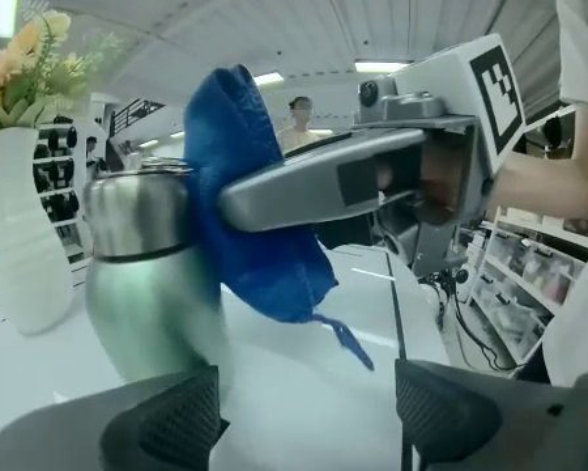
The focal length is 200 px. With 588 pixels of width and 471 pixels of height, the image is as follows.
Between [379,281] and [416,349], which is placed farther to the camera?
[379,281]

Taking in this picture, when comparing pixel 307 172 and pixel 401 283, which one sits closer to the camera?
pixel 307 172

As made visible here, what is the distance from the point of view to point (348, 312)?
8.35 inches

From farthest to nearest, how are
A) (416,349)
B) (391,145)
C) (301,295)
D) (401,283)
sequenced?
1. (401,283)
2. (416,349)
3. (301,295)
4. (391,145)

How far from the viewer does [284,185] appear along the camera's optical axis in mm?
102

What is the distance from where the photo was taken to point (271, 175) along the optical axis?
10.2 centimetres

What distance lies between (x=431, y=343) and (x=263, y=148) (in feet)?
0.743

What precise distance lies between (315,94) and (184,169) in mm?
4125

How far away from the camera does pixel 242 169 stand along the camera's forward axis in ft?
0.367

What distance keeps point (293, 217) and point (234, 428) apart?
12.8 cm

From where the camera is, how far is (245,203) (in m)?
0.105

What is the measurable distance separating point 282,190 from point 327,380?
134 mm

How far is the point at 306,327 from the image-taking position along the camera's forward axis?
180 mm

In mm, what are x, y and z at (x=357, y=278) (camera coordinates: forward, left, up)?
(308, -105, -69)

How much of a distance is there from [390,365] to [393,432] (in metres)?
0.060

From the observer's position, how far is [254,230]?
0.362 feet

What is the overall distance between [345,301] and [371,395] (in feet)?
0.440

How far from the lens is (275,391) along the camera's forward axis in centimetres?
10.9

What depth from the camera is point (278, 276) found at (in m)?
0.119

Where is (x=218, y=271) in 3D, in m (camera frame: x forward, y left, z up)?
(0.117, 0.047, -0.021)

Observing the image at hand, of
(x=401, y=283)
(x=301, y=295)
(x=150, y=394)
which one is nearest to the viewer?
(x=150, y=394)

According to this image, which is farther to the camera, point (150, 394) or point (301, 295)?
point (301, 295)

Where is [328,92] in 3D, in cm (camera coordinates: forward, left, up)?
(316.7, -57.1, 256.8)
